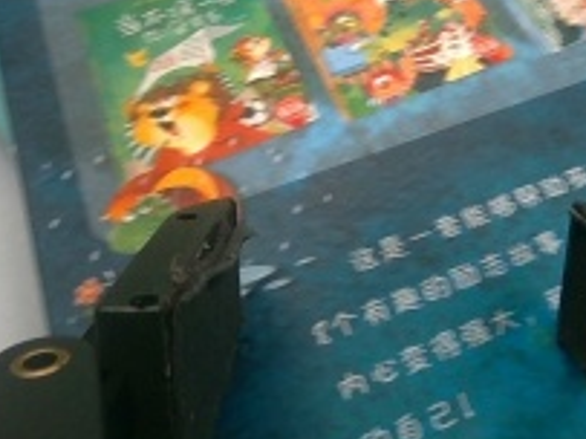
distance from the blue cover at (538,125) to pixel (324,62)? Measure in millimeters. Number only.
58
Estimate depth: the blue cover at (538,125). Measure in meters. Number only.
0.152
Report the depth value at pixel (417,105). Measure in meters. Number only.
0.159
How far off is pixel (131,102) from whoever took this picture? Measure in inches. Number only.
6.5
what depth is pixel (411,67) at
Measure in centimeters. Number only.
16.5
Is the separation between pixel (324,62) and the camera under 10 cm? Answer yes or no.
No.
